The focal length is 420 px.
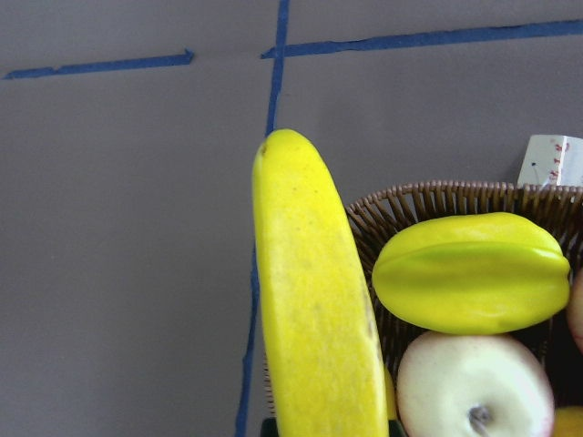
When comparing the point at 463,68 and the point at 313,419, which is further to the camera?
the point at 463,68

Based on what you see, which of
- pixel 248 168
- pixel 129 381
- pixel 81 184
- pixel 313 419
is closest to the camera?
pixel 313 419

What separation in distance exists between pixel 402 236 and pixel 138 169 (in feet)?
0.870

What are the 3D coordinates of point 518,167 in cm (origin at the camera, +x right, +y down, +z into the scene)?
(15.2, -3.4, 28.3)

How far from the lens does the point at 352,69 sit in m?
0.332

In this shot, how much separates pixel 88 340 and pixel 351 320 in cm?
37.3

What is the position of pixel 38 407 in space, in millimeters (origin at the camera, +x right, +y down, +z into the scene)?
(-257, 193, 425)

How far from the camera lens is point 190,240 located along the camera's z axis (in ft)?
1.229

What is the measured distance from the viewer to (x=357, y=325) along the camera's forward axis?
0.384ft

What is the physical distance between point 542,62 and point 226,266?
10.98 inches

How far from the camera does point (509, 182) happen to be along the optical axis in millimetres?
284

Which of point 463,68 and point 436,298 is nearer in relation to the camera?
point 436,298

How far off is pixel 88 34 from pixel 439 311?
1.441 ft

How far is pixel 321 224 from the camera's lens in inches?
5.08

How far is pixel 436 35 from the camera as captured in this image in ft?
1.019

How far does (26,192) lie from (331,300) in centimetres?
45.6

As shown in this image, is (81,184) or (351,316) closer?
(351,316)

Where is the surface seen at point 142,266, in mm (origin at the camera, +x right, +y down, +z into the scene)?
(-140, 46, 392)

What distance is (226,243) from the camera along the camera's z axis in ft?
1.184

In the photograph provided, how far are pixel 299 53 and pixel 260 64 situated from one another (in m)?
0.035

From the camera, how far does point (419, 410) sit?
21.6 cm

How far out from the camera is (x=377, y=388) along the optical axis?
0.114m

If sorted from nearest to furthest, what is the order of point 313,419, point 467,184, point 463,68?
point 313,419
point 467,184
point 463,68
